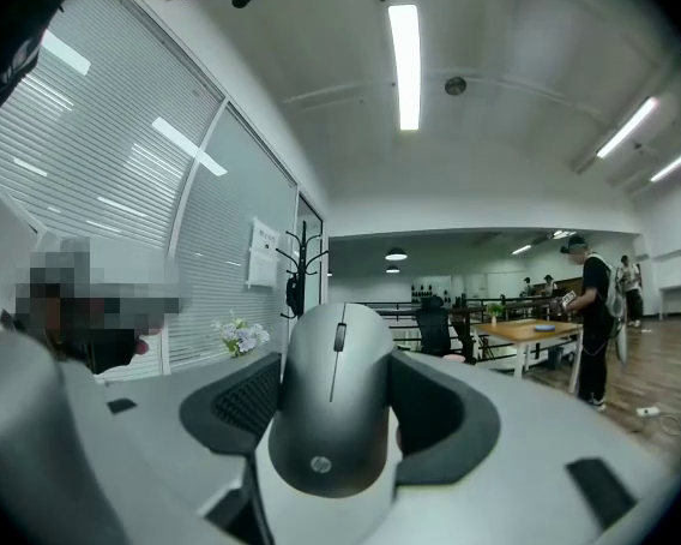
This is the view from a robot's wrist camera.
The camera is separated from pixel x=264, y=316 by 4.1 ft.
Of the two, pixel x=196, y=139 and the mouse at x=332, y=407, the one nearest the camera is the mouse at x=332, y=407.
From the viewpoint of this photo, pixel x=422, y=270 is 16.3 ft away.
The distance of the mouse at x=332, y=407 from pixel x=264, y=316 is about 4.4 ft.
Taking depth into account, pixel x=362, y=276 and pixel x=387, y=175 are 10.4 ft apart.
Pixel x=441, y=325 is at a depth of 6.4 ft.
